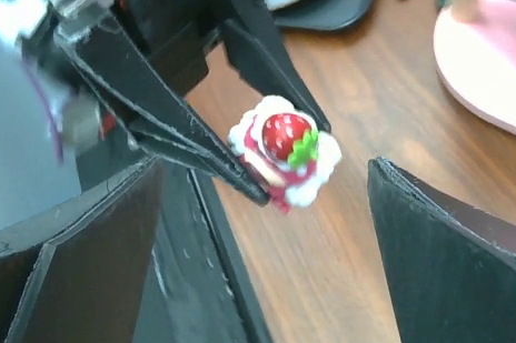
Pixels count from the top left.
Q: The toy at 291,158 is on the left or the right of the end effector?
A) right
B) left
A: A
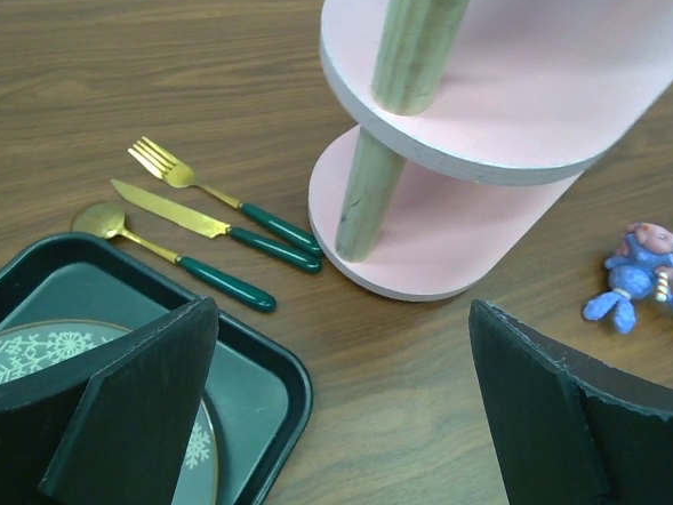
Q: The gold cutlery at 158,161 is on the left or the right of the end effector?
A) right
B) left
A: B
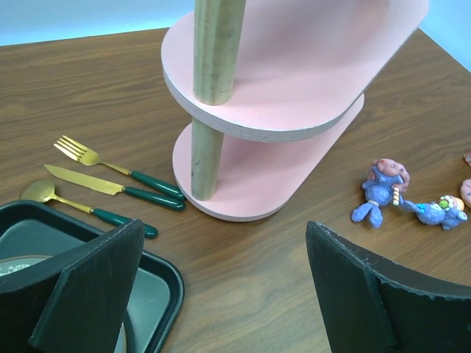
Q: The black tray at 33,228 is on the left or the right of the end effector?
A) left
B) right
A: A
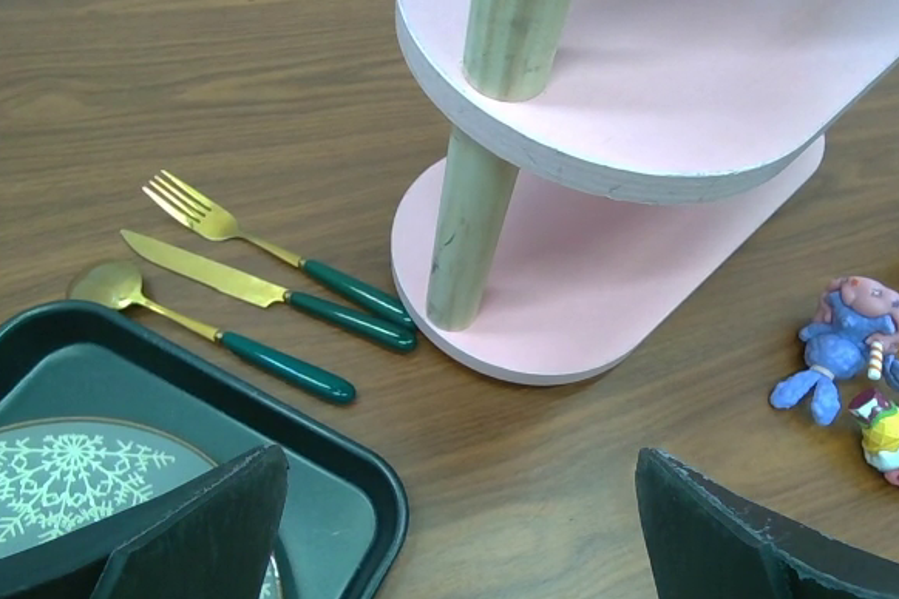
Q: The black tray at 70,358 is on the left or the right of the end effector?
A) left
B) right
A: A
